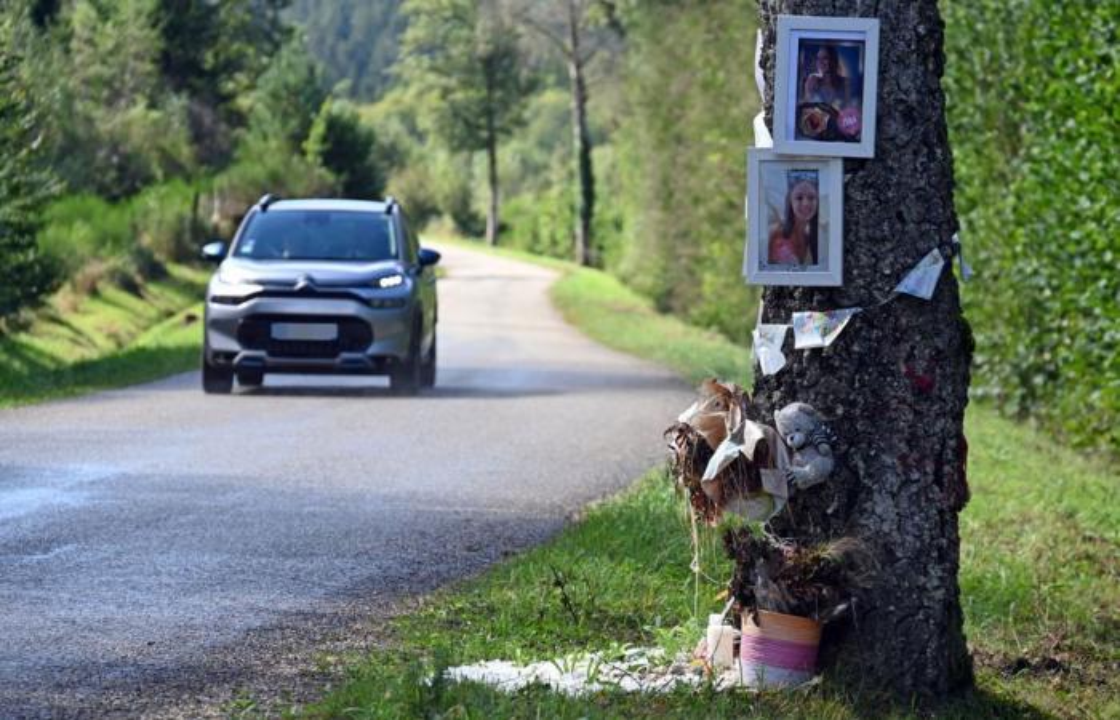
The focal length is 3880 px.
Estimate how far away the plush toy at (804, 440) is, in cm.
1188.1
